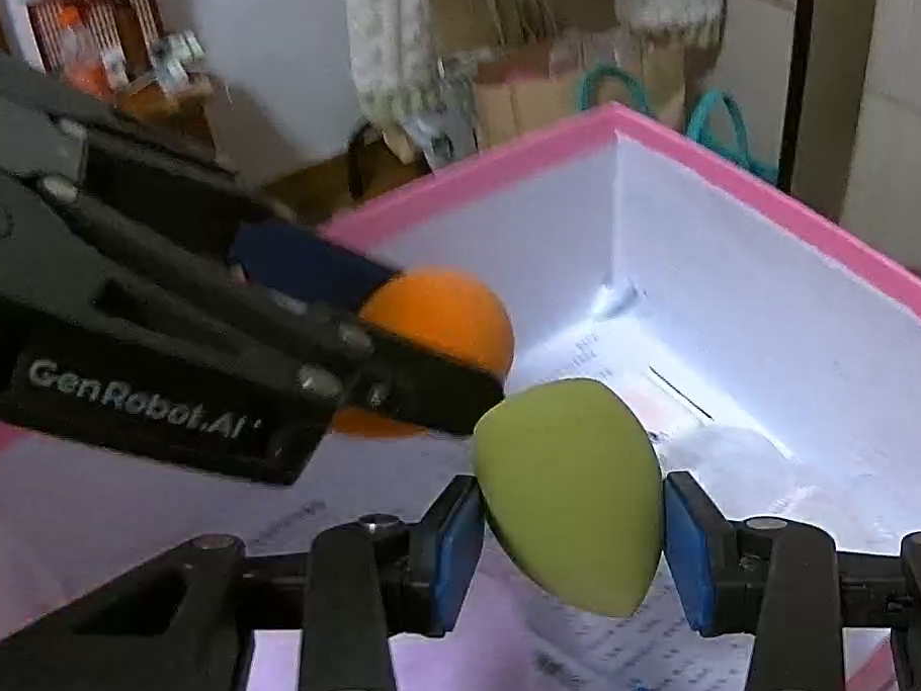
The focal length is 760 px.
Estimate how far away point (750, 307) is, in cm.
28.5
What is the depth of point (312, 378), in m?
0.112
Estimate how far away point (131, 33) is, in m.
0.983
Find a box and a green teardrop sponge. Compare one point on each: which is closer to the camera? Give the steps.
Box: pixel (651, 268), depth ~ 33.1 cm
Green teardrop sponge: pixel (567, 468), depth ~ 13.0 cm
Compare the depths: 13.0 < 33.1
Closer to the camera: green teardrop sponge
